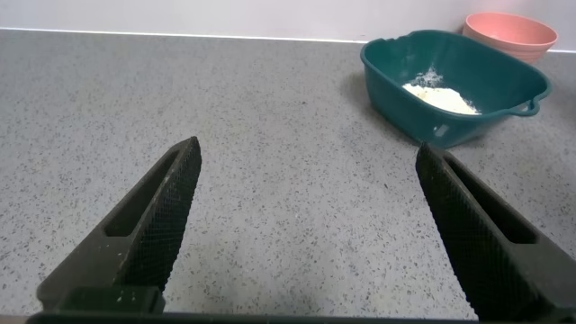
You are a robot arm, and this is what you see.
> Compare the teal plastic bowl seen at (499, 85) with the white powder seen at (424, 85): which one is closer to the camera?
the teal plastic bowl
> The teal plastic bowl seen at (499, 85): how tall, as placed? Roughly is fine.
3 inches
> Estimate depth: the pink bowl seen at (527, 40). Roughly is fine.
21 inches
